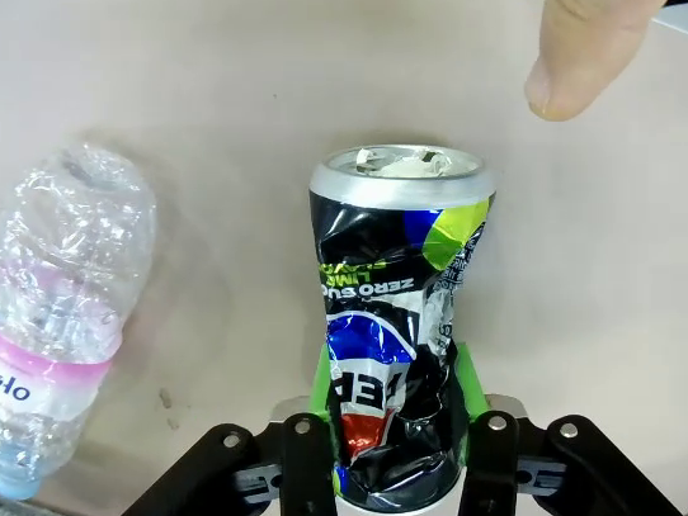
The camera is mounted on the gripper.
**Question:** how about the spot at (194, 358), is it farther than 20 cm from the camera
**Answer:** no

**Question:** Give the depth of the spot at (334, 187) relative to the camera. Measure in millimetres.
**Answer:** 105 mm

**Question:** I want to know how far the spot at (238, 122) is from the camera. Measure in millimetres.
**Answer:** 144 mm

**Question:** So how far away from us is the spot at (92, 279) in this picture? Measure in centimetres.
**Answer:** 12.3 cm

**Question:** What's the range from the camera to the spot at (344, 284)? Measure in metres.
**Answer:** 0.112 m

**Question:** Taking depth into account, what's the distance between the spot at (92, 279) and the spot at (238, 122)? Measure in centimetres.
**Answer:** 6.8 cm

